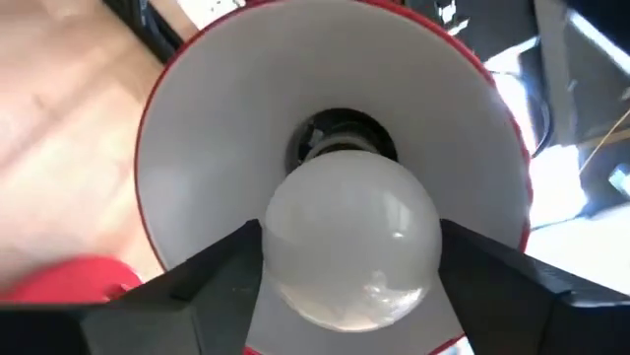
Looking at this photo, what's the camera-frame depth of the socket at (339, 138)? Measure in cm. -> Its depth is about 14.0 cm.
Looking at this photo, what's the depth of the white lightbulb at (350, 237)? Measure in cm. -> Its depth is about 9.0 cm.
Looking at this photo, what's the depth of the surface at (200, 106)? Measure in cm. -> Its depth is about 12.0 cm.
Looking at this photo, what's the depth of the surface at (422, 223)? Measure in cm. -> Its depth is about 9.2 cm.
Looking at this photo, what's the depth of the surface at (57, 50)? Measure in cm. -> Its depth is about 38.6 cm.
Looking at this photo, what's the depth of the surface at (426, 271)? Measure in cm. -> Its depth is about 9.2 cm.
